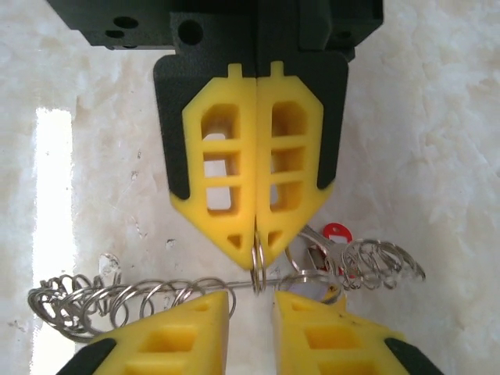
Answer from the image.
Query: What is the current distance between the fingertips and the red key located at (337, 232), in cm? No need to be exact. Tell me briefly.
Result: roughly 15 cm
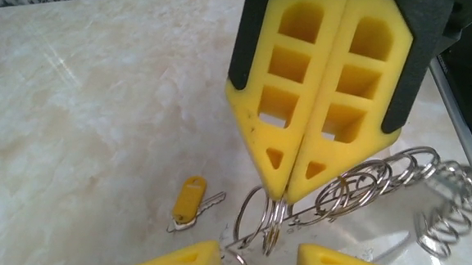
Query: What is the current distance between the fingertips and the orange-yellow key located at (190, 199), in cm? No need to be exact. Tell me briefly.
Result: roughly 21 cm
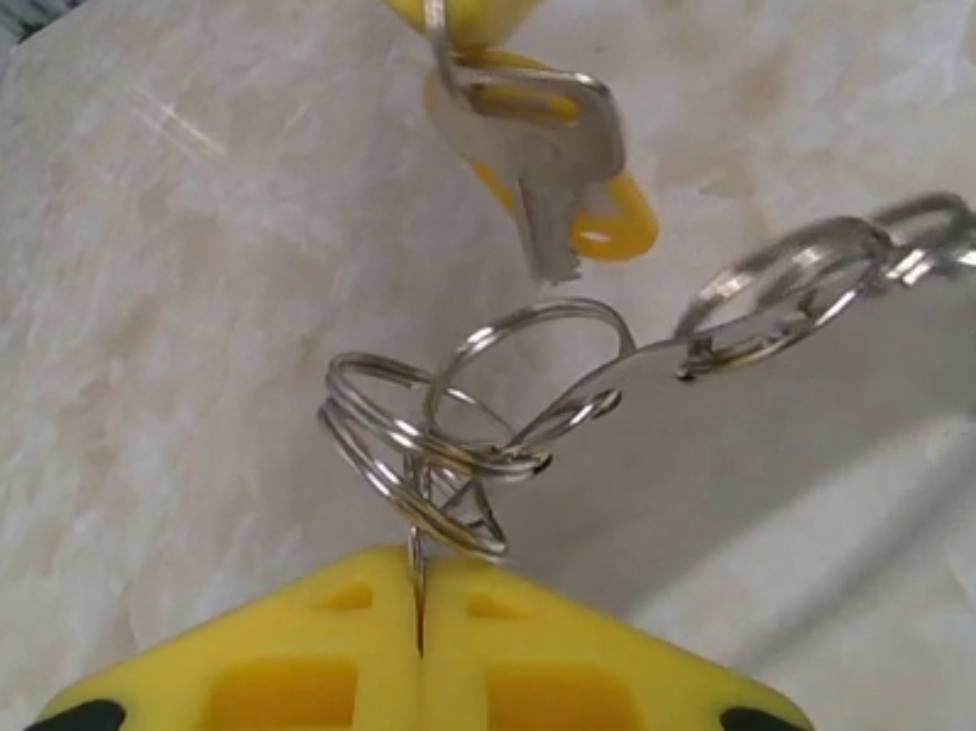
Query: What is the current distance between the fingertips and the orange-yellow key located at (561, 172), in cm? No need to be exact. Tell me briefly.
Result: roughly 6 cm
